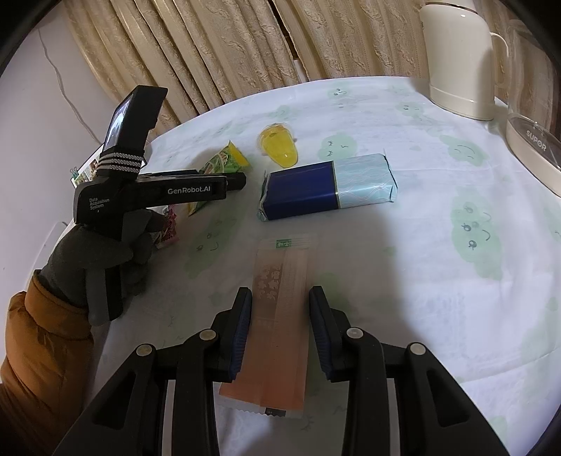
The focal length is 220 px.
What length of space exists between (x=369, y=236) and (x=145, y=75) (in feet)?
3.902

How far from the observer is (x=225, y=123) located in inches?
16.24

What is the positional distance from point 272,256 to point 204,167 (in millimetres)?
174

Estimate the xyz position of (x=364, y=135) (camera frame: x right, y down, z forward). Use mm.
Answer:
(101, -121, 220)

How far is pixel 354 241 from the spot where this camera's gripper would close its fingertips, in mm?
62

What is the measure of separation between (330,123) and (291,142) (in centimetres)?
8.7

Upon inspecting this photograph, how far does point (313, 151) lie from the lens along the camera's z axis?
9.05 inches

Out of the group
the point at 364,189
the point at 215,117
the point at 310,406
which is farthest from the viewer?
the point at 215,117

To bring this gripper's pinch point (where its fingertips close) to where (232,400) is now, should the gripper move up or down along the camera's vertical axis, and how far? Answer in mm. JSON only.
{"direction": "down", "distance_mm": 56}

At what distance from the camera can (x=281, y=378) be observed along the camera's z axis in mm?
96

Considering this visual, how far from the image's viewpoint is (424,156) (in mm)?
168

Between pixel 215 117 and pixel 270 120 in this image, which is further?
pixel 215 117

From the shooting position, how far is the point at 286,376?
9.6 centimetres

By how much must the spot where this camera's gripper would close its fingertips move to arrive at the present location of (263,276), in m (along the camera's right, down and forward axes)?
(-0.011, -0.012, 0.004)

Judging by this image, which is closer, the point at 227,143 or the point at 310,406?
the point at 310,406

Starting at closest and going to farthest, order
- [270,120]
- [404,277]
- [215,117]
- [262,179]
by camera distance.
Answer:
1. [404,277]
2. [262,179]
3. [270,120]
4. [215,117]

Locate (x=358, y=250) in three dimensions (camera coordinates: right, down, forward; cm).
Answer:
(5.3, 0.8, 13.6)

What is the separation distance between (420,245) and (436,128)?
0.189 m

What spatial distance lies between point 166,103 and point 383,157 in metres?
1.118

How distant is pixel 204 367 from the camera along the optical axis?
0.203ft

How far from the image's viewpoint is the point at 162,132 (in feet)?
3.268

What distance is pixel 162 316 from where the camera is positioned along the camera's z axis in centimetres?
15.8

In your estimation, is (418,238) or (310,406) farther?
(418,238)

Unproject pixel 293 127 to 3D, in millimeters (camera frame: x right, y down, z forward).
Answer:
(22, -161, 286)

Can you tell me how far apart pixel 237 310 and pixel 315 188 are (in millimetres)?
110

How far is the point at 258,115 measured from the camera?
0.377m

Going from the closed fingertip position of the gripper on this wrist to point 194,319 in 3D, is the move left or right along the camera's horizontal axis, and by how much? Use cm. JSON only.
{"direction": "left", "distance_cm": 6.5}
